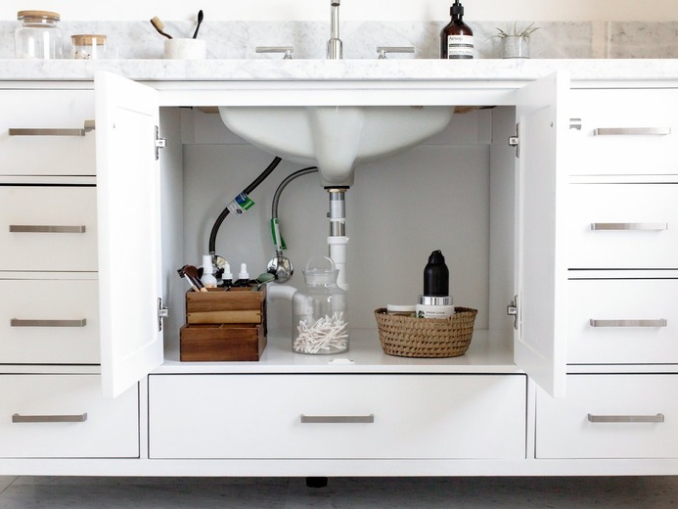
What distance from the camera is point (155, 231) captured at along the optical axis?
63.6 inches

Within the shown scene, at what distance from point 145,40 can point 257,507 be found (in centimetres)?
113

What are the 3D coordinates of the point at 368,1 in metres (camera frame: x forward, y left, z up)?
(2.07, -0.07, 0.62)

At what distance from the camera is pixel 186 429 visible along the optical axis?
1.61m

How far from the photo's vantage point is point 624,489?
6.18 ft

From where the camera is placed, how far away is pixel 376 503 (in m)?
1.78

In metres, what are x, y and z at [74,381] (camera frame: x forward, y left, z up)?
(1.59, 0.50, -0.24)

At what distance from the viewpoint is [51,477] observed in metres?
1.95

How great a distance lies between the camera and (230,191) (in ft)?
6.90

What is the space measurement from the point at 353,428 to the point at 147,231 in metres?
0.54

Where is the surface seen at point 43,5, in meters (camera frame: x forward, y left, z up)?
(2.06, 0.73, 0.61)

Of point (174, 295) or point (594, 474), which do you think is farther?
point (174, 295)

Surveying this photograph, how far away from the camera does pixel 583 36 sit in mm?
2088

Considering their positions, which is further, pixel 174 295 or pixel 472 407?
pixel 174 295

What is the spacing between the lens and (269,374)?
1.61 meters

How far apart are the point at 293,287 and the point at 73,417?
0.64 m

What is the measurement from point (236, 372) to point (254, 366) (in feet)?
0.12

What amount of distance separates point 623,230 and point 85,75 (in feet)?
3.41

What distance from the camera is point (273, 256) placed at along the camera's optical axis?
212 centimetres

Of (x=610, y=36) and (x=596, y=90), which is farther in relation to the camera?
(x=610, y=36)

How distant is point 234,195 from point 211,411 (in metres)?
0.67
